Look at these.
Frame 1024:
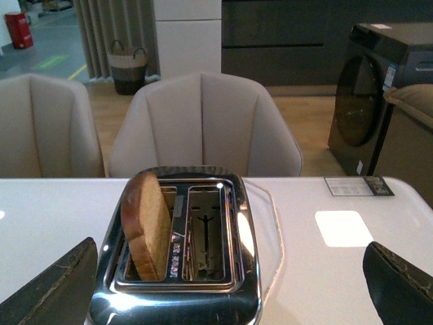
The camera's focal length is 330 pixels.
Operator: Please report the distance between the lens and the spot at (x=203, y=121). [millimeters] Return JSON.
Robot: {"answer_mm": 927}
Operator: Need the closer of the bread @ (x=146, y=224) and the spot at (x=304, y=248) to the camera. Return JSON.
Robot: {"answer": "bread @ (x=146, y=224)"}
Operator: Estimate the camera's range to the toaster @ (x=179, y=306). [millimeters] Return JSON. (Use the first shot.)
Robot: {"answer_mm": 256}
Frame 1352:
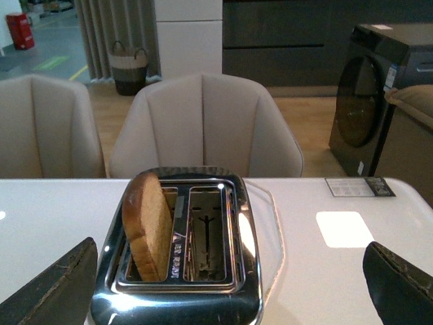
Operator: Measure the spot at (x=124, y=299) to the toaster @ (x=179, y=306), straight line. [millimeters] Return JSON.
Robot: {"answer_mm": 48}
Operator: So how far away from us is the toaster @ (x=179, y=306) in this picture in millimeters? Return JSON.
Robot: {"answer_mm": 256}
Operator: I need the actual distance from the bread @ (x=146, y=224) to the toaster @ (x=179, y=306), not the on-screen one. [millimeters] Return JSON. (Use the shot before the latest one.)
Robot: {"answer_mm": 87}
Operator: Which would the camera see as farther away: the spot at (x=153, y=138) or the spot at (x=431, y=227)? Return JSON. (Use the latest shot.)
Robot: {"answer": "spot at (x=153, y=138)"}
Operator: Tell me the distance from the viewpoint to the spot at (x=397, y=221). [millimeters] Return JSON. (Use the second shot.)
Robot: {"answer_mm": 640}
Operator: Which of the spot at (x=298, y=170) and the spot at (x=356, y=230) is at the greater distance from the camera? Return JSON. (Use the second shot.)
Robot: {"answer": "spot at (x=298, y=170)"}
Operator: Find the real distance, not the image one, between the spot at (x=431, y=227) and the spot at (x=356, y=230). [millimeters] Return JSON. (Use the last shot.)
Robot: {"answer_mm": 149}
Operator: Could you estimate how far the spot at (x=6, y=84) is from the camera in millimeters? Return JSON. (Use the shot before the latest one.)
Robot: {"answer_mm": 909}
